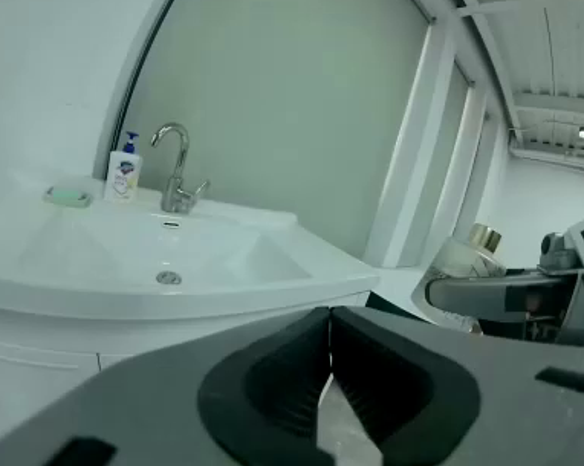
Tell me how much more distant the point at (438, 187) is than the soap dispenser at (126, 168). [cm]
About 142.5 centimeters

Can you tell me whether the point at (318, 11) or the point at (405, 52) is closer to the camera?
The point at (318, 11)

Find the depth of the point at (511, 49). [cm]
About 120.8 centimeters

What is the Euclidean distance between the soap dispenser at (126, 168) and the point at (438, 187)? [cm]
About 239.4 centimeters

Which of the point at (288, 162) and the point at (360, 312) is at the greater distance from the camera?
The point at (288, 162)

